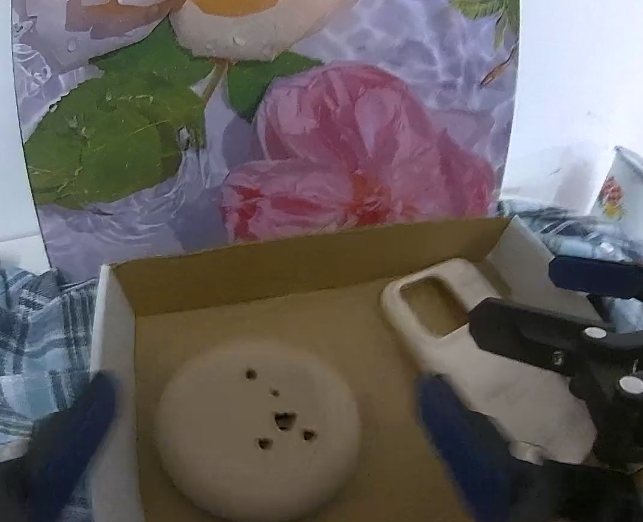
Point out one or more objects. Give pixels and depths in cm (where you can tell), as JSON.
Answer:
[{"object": "enamel mug", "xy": [636, 200]}, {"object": "cardboard box", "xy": [125, 297], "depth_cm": 15.3}]

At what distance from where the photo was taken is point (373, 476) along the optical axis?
13.2 centimetres

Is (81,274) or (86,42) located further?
(81,274)

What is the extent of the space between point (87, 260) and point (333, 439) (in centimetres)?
16.1

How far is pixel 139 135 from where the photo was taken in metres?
0.16

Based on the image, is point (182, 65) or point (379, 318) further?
point (379, 318)

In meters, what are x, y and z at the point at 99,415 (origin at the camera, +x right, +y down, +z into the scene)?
(-0.060, 0.043, 0.082)

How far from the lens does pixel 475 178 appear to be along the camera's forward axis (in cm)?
22.3

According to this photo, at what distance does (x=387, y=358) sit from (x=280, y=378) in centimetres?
5.8

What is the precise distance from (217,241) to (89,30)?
0.13 m

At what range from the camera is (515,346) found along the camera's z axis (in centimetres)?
10.8

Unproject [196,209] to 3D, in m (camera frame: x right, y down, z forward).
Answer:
(-0.065, -0.027, 0.184)

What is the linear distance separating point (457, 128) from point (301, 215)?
10.9 cm

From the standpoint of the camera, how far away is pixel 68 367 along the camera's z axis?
5.00 inches

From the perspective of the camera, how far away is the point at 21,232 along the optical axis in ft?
0.69

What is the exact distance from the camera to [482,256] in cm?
23.1

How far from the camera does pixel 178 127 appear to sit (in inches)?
6.34

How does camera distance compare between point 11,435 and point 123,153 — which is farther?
point 123,153
